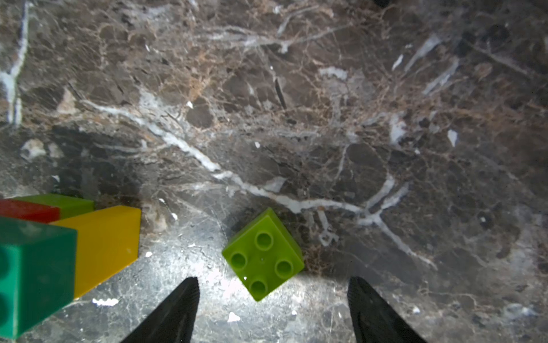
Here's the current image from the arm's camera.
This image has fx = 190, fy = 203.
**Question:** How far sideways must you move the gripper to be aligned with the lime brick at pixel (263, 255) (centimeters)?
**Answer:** left by 0.4 cm

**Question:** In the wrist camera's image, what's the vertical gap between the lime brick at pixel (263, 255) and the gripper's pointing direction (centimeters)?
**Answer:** up by 1.0 cm

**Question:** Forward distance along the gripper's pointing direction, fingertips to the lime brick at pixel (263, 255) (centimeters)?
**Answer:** 0.9 cm

